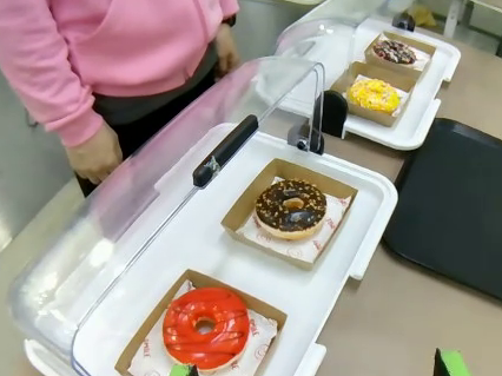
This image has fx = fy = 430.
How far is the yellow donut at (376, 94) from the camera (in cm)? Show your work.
Physical size ≈ 9.0 cm
Edge pixels: (349, 89), (399, 99)
Size in pixels = √((399 - 349)² + (99 - 89)²) = 51 px
Distance from the camera = focal length × physical size / size in pixels = 430 × 9.0 / 51 = 75.9 cm
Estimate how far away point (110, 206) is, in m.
0.322
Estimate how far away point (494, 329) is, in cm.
48.9
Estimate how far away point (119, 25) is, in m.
0.557
